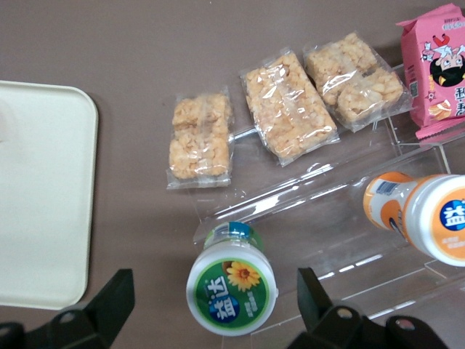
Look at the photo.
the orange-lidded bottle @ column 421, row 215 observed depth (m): 0.16
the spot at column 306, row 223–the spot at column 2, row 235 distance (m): 0.37
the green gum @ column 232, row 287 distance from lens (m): 0.17
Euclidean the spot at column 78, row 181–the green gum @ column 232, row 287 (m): 0.26
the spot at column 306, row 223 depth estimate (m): 0.33
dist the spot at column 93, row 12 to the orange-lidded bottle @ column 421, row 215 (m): 0.39
